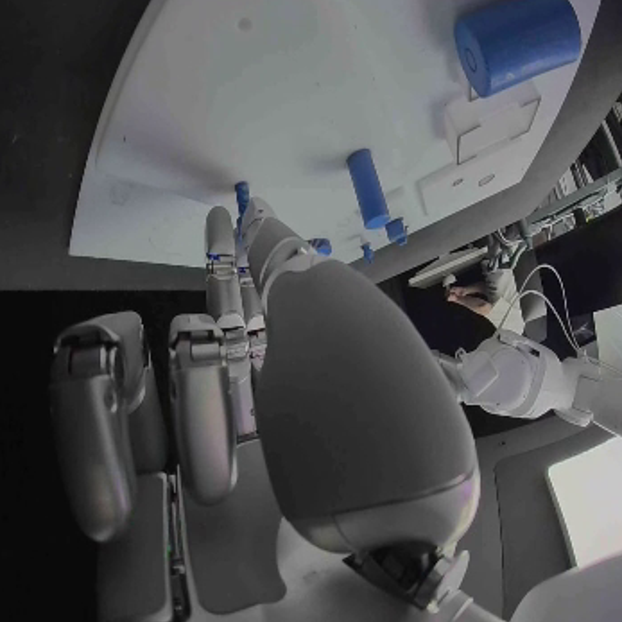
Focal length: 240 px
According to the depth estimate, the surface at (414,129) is 136 mm from the camera.
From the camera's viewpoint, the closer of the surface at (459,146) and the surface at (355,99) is the surface at (355,99).
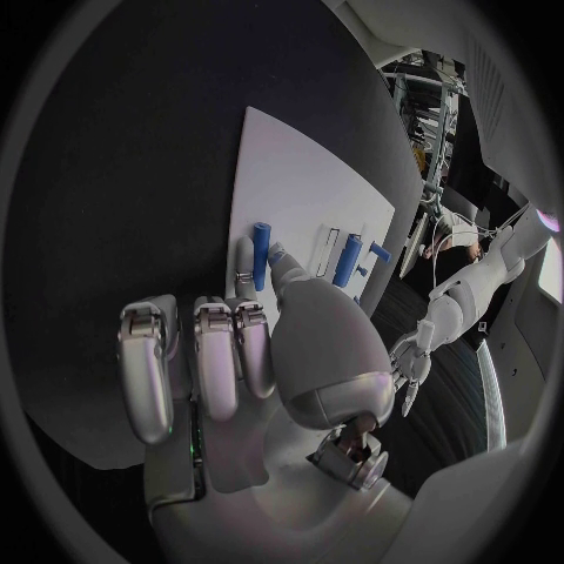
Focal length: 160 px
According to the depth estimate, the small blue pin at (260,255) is 123 mm from the camera.
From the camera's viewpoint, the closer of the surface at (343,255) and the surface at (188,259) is the surface at (188,259).
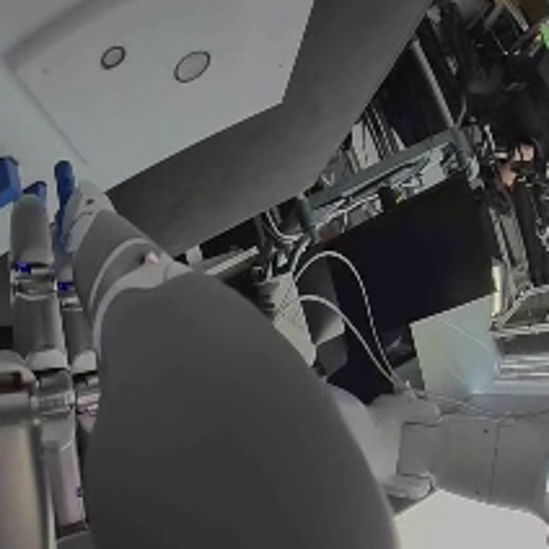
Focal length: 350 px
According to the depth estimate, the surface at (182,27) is 153 mm from the camera.
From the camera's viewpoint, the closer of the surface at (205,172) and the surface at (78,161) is the surface at (78,161).
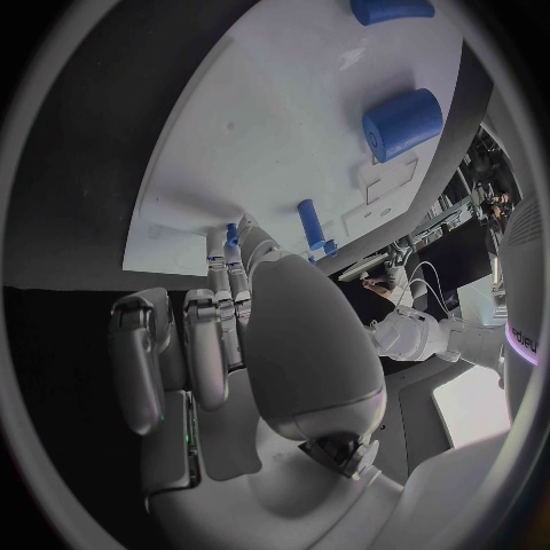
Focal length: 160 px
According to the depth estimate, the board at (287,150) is 93 mm from the camera.
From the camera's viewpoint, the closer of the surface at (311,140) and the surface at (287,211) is the surface at (311,140).
